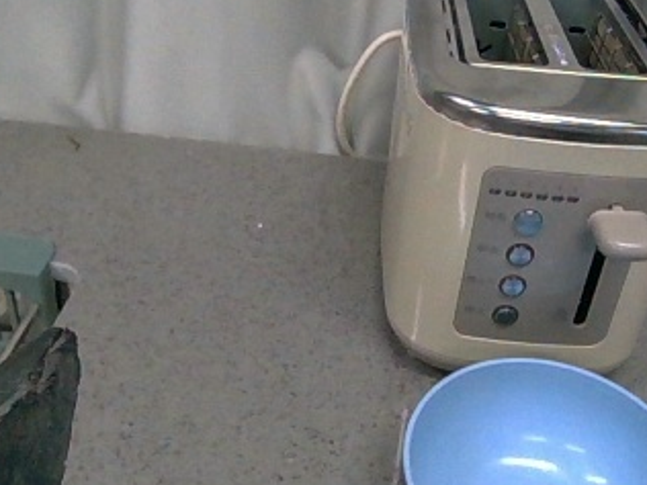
### From the camera, how far is the spot at <568, 271> (cm)? Answer in JSON.
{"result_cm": 41.7}

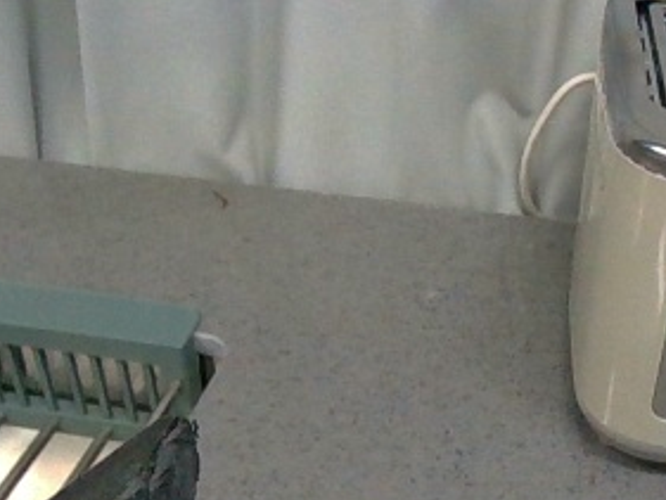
### From the camera, how far is the spot at <247, 394> (cm)? Answer in JSON.
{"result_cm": 52.8}

